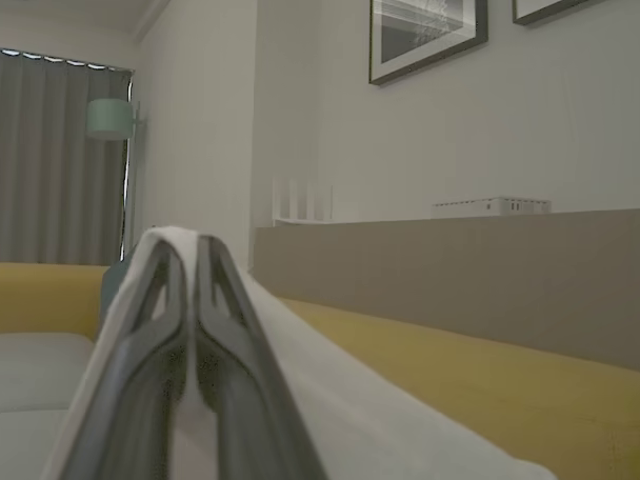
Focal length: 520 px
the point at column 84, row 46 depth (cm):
323
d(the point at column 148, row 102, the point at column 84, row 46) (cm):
76
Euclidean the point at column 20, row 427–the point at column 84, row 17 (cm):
299
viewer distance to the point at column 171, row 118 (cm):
263
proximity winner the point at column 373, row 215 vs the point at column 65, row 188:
point at column 373, row 215
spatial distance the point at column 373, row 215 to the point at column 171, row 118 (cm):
143
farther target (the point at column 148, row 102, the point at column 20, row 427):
point at column 148, row 102
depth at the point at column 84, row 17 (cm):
316
